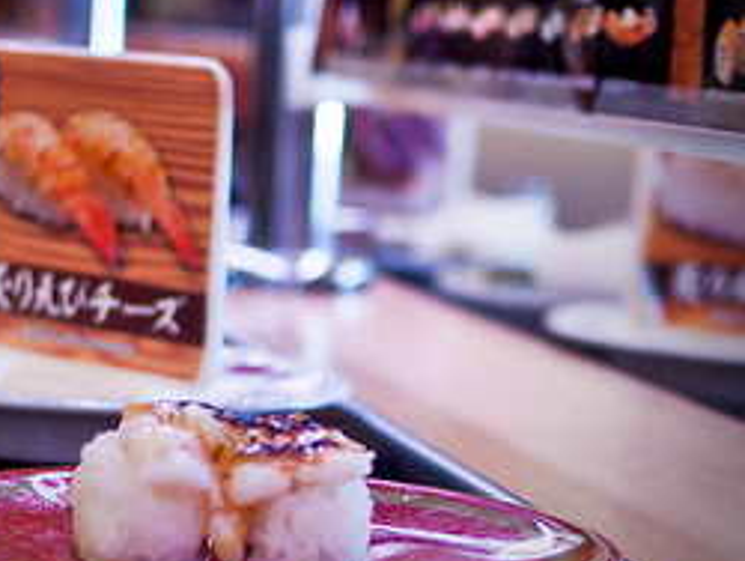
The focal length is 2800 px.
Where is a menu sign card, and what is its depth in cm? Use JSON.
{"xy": [96, 207], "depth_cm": 78.5}
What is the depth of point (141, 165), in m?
0.778
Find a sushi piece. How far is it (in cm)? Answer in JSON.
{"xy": [222, 493], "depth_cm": 58.5}
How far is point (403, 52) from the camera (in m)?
1.032
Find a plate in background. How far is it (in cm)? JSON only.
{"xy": [49, 389], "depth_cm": 76.8}
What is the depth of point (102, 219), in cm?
78.3
